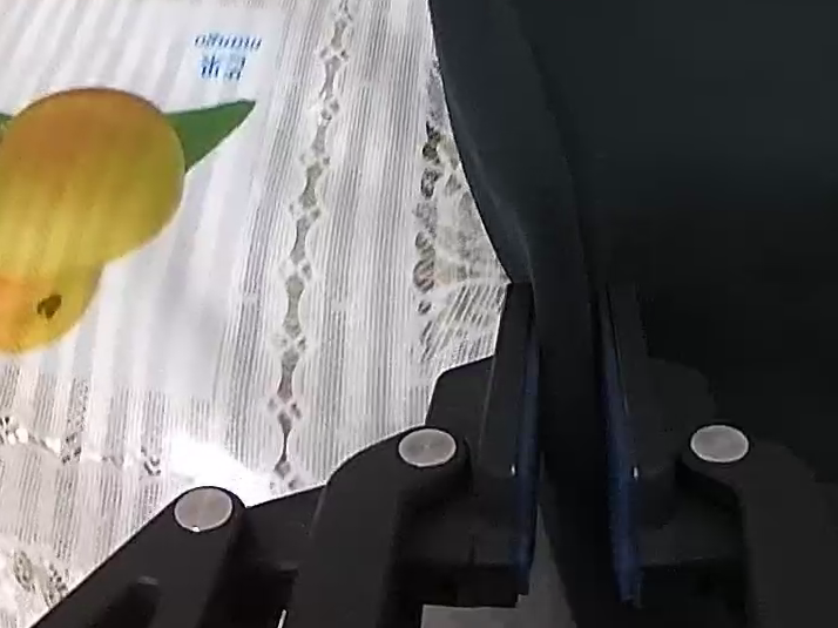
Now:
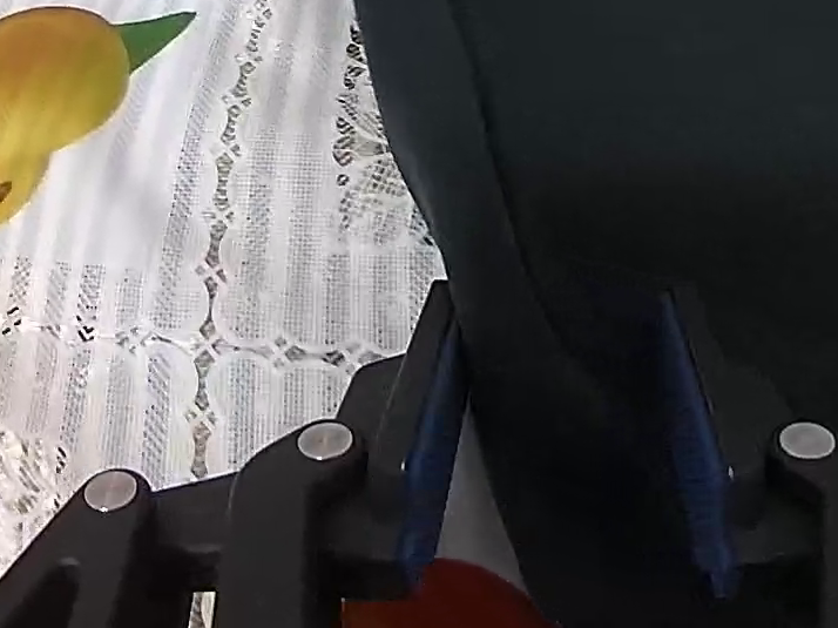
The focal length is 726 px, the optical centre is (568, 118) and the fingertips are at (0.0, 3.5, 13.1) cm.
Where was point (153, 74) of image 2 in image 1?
[210, 175]
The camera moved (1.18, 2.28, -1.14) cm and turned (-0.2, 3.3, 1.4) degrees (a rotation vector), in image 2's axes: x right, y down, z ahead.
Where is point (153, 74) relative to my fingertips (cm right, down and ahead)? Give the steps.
Match in image 1: (210, 175)
Lens distortion: too large to triangulate
Estimated depth ≈ 14.1 cm
Right of the camera ≈ -9.2 cm
Down from the camera ≈ -1.0 cm
Offset = (right, down, depth) - fingertips = (-9.2, -1.0, 14.1) - (0.0, 3.5, 13.1) = (-9.2, -4.5, 1.0) cm
Between the fingers? no
